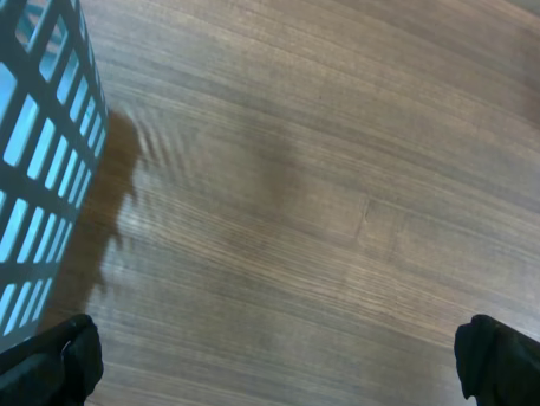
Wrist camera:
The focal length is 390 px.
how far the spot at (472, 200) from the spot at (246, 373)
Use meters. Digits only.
0.260
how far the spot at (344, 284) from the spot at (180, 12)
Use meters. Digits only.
0.284
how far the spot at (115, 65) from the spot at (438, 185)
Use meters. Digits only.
0.311
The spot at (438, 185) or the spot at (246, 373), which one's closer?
spot at (246, 373)
